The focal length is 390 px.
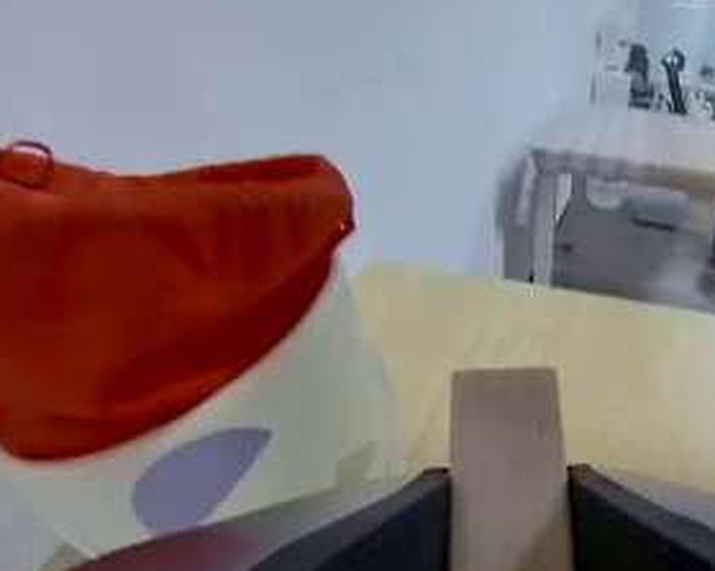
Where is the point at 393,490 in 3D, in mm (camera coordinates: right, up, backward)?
(6, -49, -89)

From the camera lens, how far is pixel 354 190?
0.55 meters

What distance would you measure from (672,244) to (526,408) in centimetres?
238.0

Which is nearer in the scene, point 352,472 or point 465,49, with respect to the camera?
point 352,472

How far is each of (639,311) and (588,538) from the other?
0.40 meters

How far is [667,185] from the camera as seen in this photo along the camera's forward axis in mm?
720

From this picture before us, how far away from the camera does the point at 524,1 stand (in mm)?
902

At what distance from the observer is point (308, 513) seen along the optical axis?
0.08 m

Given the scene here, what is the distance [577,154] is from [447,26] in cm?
46.6

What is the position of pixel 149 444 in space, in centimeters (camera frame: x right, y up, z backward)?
(-6.2, -4.4, -11.1)

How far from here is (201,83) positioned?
0.35m

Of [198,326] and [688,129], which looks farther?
[688,129]

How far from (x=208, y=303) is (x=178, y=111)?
30.1 cm

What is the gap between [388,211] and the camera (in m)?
0.63

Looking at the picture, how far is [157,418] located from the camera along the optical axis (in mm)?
111

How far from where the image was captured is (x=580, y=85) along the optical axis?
6.135ft

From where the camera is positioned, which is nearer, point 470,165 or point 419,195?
point 419,195
